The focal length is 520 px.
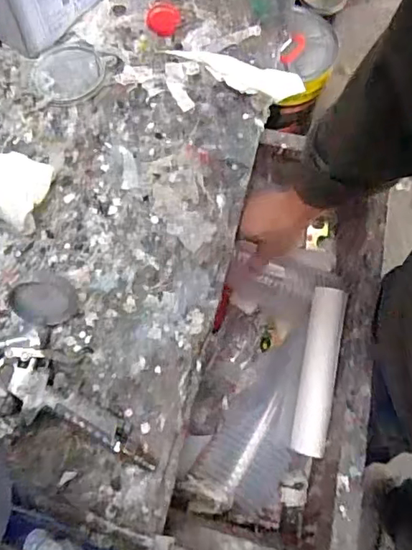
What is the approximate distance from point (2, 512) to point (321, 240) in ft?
1.908

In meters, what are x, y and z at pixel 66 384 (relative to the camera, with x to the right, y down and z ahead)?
(-0.133, 0.097, 0.511)

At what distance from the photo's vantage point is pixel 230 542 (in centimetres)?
55.3

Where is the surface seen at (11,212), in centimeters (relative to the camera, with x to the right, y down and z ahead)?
(-20.0, -6.8, 52.5)

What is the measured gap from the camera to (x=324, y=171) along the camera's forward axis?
0.512 m

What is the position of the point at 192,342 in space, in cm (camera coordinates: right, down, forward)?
(-1.5, 6.1, 53.4)

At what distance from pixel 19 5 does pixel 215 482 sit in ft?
1.982

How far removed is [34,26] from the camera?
1.959 ft

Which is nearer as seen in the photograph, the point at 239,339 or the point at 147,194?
the point at 147,194

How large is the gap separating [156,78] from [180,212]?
192mm

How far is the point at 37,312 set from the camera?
0.519 meters

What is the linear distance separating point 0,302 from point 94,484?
19.5 centimetres

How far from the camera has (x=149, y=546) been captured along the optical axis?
1.574 ft

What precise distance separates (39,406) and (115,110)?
1.117ft

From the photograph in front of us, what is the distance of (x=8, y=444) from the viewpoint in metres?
0.489

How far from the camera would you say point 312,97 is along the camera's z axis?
1.248 m

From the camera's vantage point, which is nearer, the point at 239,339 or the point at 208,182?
the point at 208,182

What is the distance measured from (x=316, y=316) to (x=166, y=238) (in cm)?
21.9

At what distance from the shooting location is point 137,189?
576mm

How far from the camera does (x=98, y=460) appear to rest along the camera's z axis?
19.68 inches
